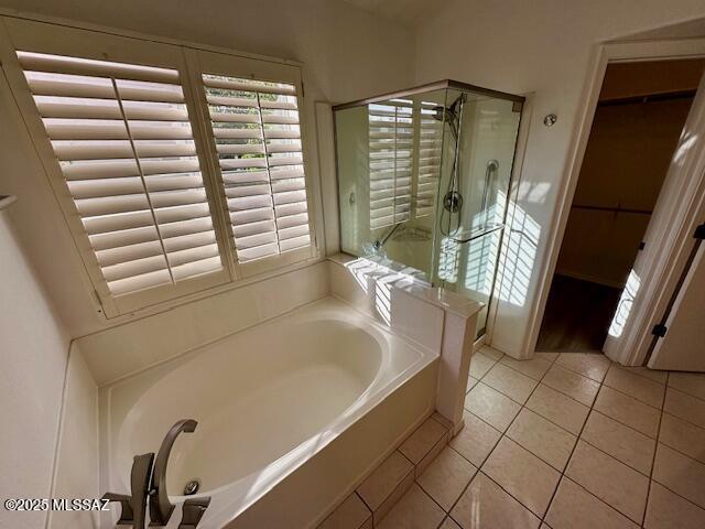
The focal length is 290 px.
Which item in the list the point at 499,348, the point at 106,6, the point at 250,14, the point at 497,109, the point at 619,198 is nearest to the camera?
the point at 106,6

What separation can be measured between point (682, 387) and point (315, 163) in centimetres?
272

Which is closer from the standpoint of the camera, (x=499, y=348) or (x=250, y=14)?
(x=250, y=14)

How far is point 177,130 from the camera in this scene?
1295 mm

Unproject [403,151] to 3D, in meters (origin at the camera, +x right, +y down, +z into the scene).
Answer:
(0.33, -0.73, 1.86)

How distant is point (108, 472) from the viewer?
1.03m

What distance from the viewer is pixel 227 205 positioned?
59.6 inches

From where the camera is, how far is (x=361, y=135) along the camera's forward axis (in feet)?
6.12

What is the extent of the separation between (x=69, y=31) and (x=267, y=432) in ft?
6.23

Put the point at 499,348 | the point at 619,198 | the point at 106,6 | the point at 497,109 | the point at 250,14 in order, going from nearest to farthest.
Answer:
the point at 106,6 < the point at 250,14 < the point at 497,109 < the point at 499,348 < the point at 619,198

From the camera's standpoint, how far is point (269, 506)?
97cm

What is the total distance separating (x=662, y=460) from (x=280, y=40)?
2873 mm

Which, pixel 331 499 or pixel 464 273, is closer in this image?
pixel 331 499

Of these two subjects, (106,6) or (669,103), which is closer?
(106,6)

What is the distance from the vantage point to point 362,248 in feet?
6.81

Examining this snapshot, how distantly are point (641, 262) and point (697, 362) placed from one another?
0.79 m

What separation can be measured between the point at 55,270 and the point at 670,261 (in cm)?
312

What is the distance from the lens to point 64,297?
122cm

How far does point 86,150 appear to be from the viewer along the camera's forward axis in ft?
3.67

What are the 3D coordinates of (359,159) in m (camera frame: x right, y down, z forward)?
(0.05, -0.70, 1.93)

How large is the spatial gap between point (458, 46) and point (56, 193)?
7.45 ft

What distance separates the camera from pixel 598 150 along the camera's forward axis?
2.91m

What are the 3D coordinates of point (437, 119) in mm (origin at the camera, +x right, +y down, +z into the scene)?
(441, -748, 1492)
